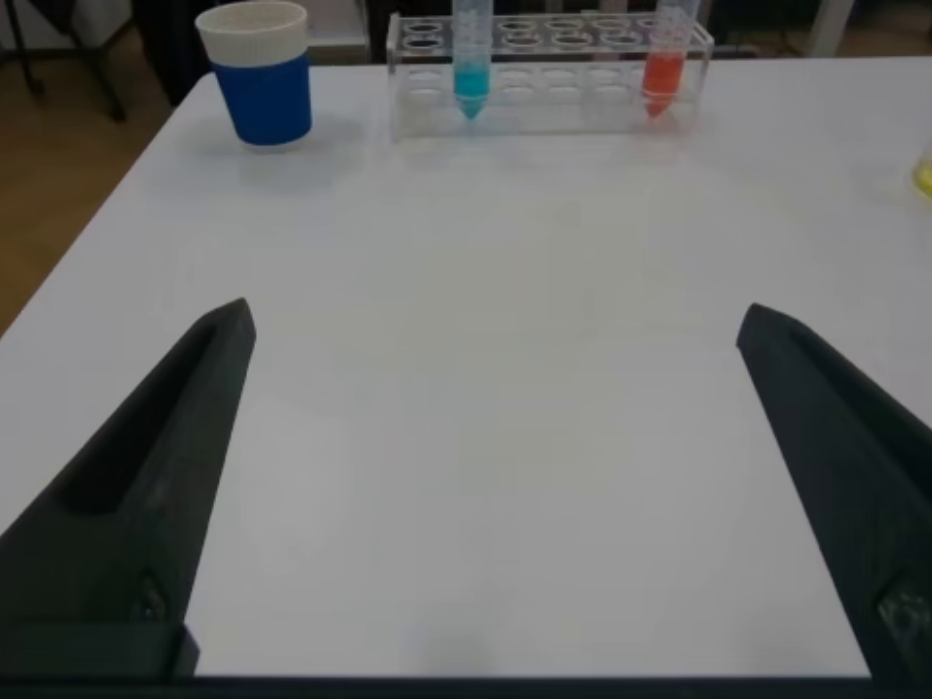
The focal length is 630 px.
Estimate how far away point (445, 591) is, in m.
0.23
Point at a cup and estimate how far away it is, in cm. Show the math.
Pixel: (253, 32)
Endpoints: (217, 75), (308, 70)
Span in pixels = sqrt((308 - 217)**2 + (75 - 70)**2) = 91 px
Real span ~ 6.4 cm
Depth = focal length * real span / span in pixels = 630 * 6.4 / 91 = 44.3 cm
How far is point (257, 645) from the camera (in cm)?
21.8
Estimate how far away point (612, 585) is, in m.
0.23
